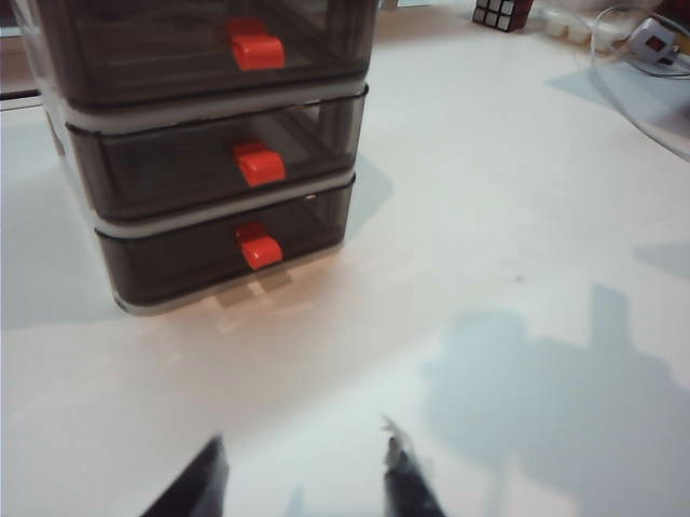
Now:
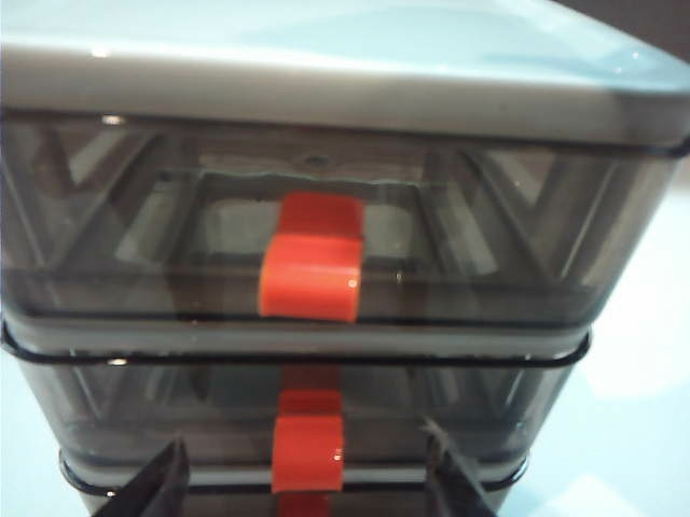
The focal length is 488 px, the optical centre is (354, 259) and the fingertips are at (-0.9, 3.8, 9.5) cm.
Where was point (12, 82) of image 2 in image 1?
out of view
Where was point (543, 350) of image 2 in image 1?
[351, 91]
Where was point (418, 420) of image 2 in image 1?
[297, 162]
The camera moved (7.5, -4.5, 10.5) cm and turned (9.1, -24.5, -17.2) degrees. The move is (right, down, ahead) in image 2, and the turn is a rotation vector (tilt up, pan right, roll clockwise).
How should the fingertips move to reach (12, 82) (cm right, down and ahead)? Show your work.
In image 1: out of view, so can't triangulate
Depth ≈ 7.7 cm
Right of the camera = (x − centre x) × depth / focal length = (12 − 354) × 7.7 / 488 = -5.4 cm
Down from the camera = (y − centre y) × depth / focal length = (82 − 259) × 7.7 / 488 = -2.8 cm
Offset = (right, down, depth) − fingertips = (-5.4, -2.8, 7.7) − (-0.9, 3.8, 9.5) = (-4.5, -6.6, -1.8) cm
Between the fingers? no
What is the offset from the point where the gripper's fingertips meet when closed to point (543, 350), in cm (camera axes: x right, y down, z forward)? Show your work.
In image 1: (351, 91)
Lens distortion: small
With the camera's turn undone = (351, 91) rotated by (-9.1, 24.5, 17.2) degrees = (610, 200)
Parallax in y = 200 − 350 = -150 px
Pixels from centre = 200 − 259 = -59 px
Depth = (focal length × move down − pixels from centre × move ahead) / parallax = (488 × (-4.5) − (-59) × 10.5) / (-150) = (-2196 − (-619.5)) / (-150) = -1576.5 / (-150) = 10.5 cm
Right of the camera = (x − centre x) × depth / focal length = (543 − 354) × 10.5 / 488 = 4.1 cm
Down from the camera = (y − centre y) × depth / focal length = (350 − 259) × 10.5 / 488 = 2.0 cm
Offset = (right, down, depth) − fingertips = (4.1, 2.0, 10.5) − (-0.9, 3.8, 9.5) = (5.0, -1.8, 1.0) cm
Between the fingers? no
